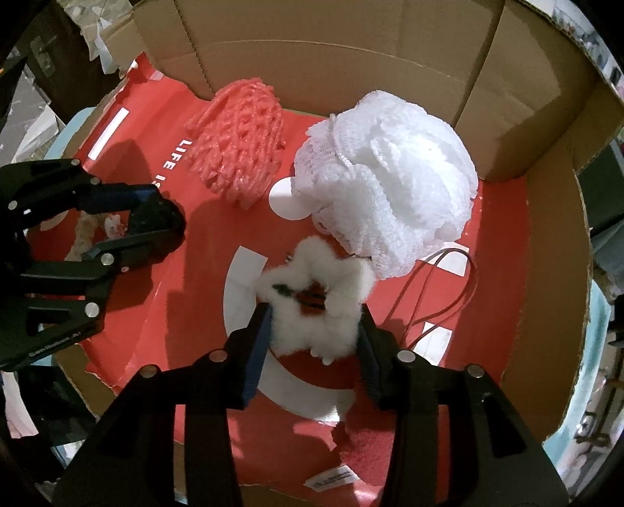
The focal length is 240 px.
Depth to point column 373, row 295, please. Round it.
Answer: 13 centimetres
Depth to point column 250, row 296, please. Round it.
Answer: 13 centimetres
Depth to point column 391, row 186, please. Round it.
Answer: 9 centimetres
